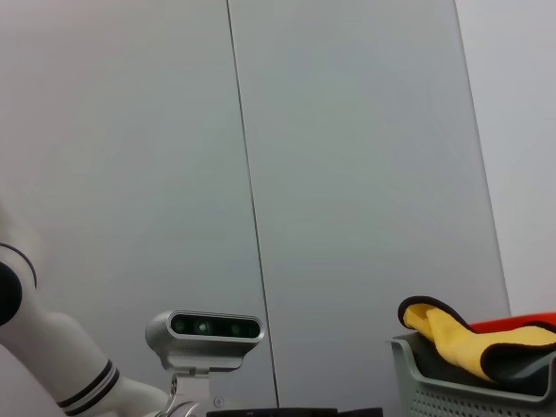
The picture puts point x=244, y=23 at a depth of 33.6 inches.
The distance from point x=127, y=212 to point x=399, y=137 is 16.8 inches.
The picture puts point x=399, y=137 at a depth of 35.2 inches.
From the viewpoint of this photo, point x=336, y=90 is 34.6 inches away.
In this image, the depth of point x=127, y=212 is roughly 30.9 inches.
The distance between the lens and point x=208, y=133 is 32.4 inches.
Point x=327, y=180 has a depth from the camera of 33.8 inches.
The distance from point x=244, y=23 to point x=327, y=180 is 10.3 inches.
